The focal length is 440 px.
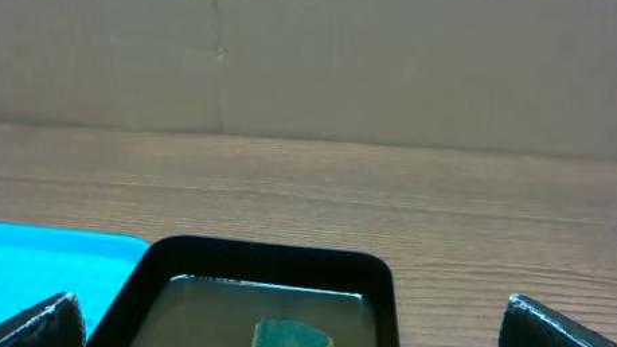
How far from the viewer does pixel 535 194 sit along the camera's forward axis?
0.52 m

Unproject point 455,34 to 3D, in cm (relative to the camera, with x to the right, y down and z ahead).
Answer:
(18.5, -17.6, 55.2)

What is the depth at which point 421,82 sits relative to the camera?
58.6 centimetres

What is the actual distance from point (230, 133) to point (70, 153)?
0.22 meters

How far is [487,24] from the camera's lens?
543 mm

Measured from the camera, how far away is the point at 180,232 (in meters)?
0.42

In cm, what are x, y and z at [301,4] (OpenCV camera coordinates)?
(-0.9, -21.4, 54.4)

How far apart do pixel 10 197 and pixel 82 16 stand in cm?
25.8

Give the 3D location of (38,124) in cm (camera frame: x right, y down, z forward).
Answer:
(-41.6, -7.5, 64.7)

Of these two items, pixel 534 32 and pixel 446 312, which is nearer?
pixel 446 312

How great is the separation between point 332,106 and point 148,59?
10.40 inches

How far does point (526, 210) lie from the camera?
493 mm

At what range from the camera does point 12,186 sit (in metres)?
0.48

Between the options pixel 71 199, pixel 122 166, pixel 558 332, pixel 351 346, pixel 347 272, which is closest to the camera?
pixel 558 332

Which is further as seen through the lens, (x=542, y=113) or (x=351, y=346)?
(x=542, y=113)

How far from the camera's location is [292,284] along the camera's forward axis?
360 mm

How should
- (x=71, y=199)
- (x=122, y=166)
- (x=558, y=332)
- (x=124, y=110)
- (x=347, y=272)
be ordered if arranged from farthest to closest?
1. (x=124, y=110)
2. (x=122, y=166)
3. (x=71, y=199)
4. (x=347, y=272)
5. (x=558, y=332)

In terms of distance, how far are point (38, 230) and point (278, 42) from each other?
1.167ft

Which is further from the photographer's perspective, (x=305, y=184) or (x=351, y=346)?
(x=305, y=184)

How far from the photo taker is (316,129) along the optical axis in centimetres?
62.9

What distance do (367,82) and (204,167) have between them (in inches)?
9.60

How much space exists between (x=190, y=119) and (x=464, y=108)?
0.39 meters

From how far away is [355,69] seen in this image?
58.1cm
